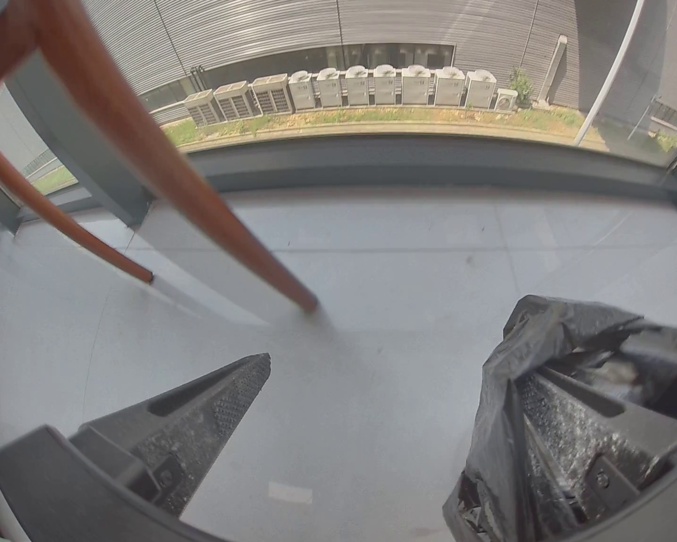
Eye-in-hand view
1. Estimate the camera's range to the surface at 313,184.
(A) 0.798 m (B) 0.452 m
(B) 0.452 m
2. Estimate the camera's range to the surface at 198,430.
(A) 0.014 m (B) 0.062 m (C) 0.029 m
(B) 0.062 m
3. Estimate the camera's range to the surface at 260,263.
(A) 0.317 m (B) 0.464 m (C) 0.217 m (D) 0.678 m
(C) 0.217 m
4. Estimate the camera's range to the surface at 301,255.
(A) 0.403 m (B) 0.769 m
(A) 0.403 m
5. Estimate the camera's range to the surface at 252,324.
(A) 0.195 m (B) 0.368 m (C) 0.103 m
(B) 0.368 m
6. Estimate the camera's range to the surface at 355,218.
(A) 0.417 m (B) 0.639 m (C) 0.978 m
(A) 0.417 m
